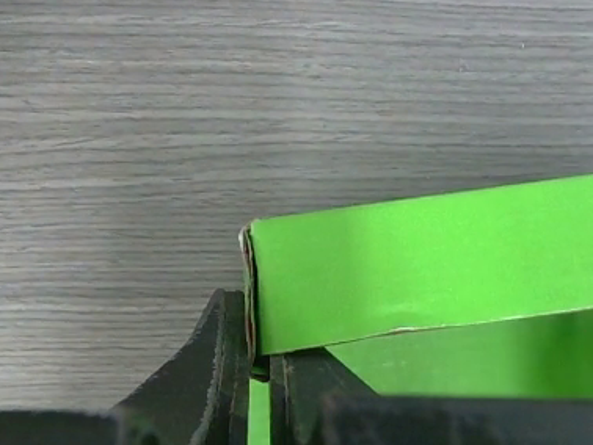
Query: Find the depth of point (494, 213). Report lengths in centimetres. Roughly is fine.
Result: 11 centimetres.
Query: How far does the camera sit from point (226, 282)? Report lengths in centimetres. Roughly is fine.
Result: 18 centimetres.
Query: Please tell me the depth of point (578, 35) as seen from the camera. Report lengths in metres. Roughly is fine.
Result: 0.21 metres.
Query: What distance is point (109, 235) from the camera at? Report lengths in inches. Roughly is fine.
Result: 7 inches.
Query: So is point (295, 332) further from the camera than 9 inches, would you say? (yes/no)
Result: No.
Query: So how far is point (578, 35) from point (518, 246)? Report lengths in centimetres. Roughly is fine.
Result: 13 centimetres.
